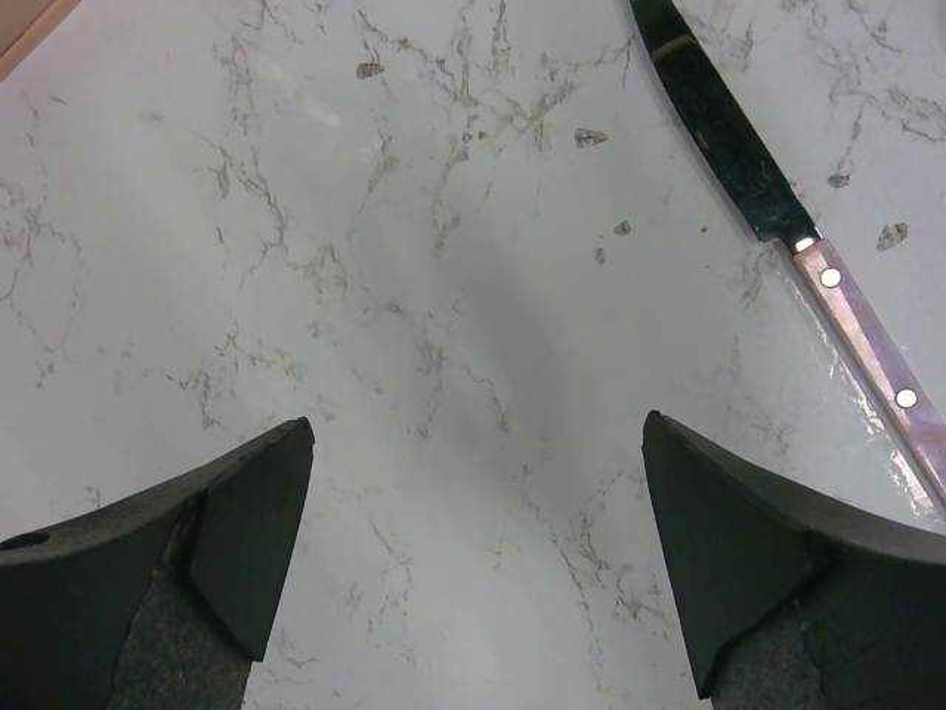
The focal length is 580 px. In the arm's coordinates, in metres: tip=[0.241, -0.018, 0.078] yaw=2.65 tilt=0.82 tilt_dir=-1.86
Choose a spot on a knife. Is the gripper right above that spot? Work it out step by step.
Knife: at (736, 156)
Where the gripper would land: (518, 392)
Error right in the picture ≈ 0.075 m
Error up in the picture ≈ 0.081 m
Picture right, in the arm's axes = (cos(yaw), sin(yaw)) = (cos(2.65), sin(2.65)) = (-0.882, 0.472)
Picture up, in the arm's axes = (-sin(yaw), cos(yaw)) = (-0.472, -0.882)
Move = error right × picture right + error up × picture up = 0.075 × (-0.882, 0.472) + 0.081 × (-0.472, -0.882) = (-0.104, -0.036) m
Goal = tip + move = (0.241, -0.018) + (-0.104, -0.036) = (0.137, -0.054) m
Length of the move = √((-0.104)² + (-0.036)²) = 0.110 m
Lined up (within 0.02 m)? 0.110 ≥ 0.02, so no
